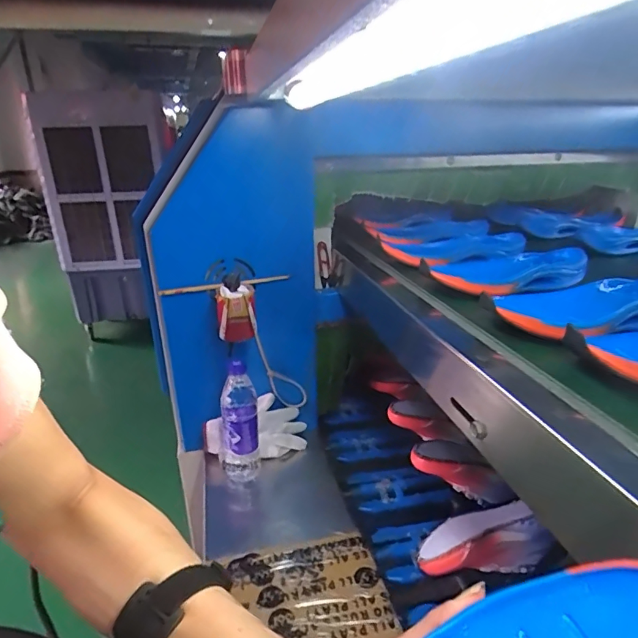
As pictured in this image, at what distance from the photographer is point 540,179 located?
936 mm

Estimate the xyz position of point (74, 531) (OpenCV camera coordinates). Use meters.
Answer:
(-0.169, 0.147, 0.317)

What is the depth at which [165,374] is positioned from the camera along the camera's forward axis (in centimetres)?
89.9

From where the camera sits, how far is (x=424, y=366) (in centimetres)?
53.6

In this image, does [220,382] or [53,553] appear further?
[220,382]

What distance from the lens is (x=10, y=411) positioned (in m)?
0.23

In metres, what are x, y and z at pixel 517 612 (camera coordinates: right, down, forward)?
(0.097, 0.144, 0.225)

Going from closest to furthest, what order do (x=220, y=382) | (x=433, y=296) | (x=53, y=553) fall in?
(x=53, y=553) < (x=433, y=296) < (x=220, y=382)

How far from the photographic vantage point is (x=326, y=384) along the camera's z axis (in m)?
1.05

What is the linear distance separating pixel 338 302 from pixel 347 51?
50.9cm

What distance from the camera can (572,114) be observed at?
3.590ft

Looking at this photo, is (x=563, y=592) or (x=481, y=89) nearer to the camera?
(x=563, y=592)

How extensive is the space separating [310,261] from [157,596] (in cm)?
67.4

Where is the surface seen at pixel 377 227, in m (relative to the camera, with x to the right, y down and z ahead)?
(0.122, -0.191, 0.956)

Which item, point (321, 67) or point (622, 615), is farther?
point (321, 67)

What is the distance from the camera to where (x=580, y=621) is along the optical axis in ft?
0.69

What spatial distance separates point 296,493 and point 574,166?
0.82m

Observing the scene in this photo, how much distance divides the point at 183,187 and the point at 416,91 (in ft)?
1.65

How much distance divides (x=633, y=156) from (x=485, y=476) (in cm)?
67.7

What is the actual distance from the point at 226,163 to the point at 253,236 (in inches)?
5.87

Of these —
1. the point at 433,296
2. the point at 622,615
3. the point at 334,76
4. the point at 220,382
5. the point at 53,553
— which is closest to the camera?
the point at 622,615

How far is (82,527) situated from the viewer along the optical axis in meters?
0.32

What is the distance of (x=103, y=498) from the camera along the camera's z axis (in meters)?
0.33
